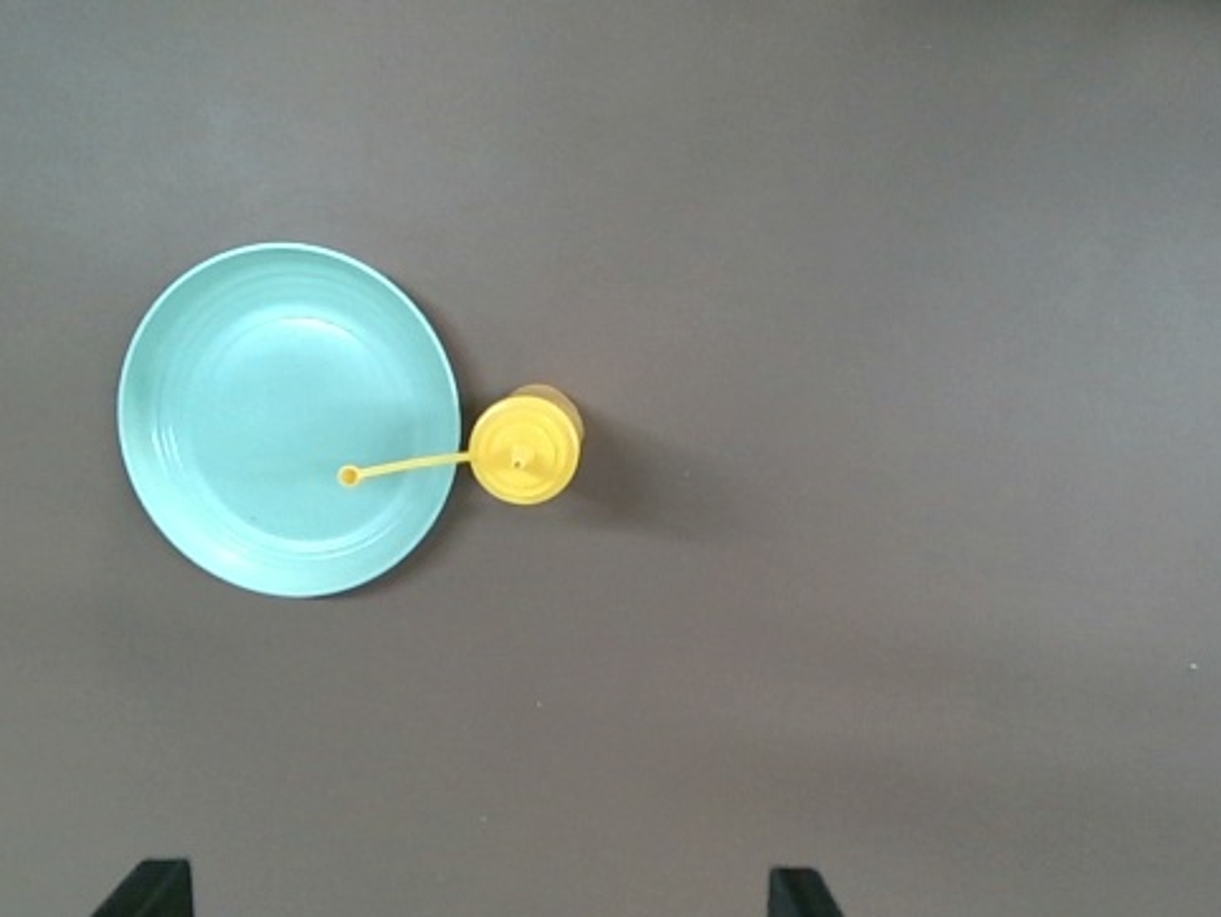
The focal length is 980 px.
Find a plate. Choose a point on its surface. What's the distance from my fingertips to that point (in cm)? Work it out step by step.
Where the fingertips would meet: pixel (489, 888), depth ≈ 16.4 cm
Plate: pixel (279, 368), depth ≈ 56.7 cm
Ahead = object depth − fingertip depth = 56.7 − 16.4 = 40.3 cm
Right of the fingertips ≈ -14.8 cm
Down from the fingertips ≈ -15.4 cm
Straight-line distance = √(ahead² + right² + down²) = √(40.3² + (-14.8)² + (-15.4)²) = 45.6 cm
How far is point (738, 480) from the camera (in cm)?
56.1
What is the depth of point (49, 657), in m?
0.62
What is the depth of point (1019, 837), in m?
0.59
